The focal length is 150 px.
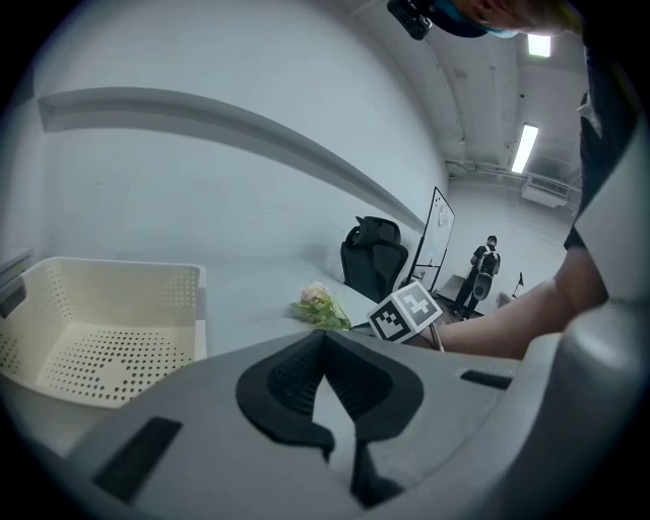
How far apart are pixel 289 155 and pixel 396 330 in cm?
105.0

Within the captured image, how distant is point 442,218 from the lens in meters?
1.691

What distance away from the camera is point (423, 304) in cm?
19.5

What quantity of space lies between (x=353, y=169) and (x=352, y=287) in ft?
2.992

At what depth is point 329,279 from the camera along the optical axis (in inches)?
30.32

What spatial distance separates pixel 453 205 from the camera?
3159 mm

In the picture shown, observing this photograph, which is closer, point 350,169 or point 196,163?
point 196,163

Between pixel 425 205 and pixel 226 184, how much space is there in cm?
272.2

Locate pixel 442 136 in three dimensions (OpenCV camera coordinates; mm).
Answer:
(2103, -2194, 1938)

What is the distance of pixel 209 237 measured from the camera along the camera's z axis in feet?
2.348

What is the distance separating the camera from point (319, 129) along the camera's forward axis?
78.0cm

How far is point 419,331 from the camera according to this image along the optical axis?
170mm

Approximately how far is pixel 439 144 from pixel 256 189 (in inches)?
136.22

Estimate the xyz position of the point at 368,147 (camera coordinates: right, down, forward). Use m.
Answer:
(0.347, -0.908, 1.086)

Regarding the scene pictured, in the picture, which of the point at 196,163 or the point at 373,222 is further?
the point at 373,222

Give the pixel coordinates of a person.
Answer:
[483,267]

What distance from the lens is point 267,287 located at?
1.703ft

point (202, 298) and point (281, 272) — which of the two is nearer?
point (202, 298)
